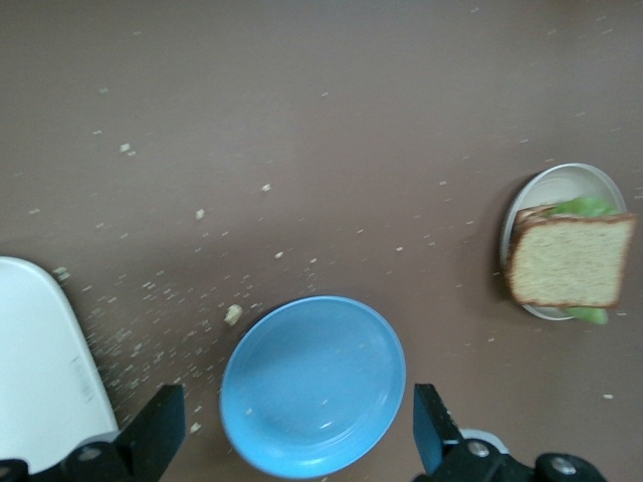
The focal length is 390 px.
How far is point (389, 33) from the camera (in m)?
0.407
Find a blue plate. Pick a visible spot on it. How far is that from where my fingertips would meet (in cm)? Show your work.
Where the fingertips would meet: pixel (300, 392), depth ≈ 16.4 cm
Blue plate: pixel (313, 386), depth ≈ 42.1 cm
Forward = object depth - fingertip depth = 42.1 - 16.4 = 25.7 cm
Right of the fingertips ≈ -0.2 cm
Down from the fingertips ≈ 9.0 cm
Straight-line distance = √(forward² + right² + down²) = √(25.7² + (-0.2)² + 9.0²) = 27.2 cm
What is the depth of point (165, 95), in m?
0.350
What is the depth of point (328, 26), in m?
0.387
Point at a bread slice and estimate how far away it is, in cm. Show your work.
Location: (568, 258)
Edge pixels: (565, 307), (573, 216)
Size in pixels = √((573 - 565)² + (307 - 216)²) = 91 px
True size ≈ 10.8 cm
Depth = focal length × true size / size in pixels = 390 × 10.8 / 91 = 46.3 cm
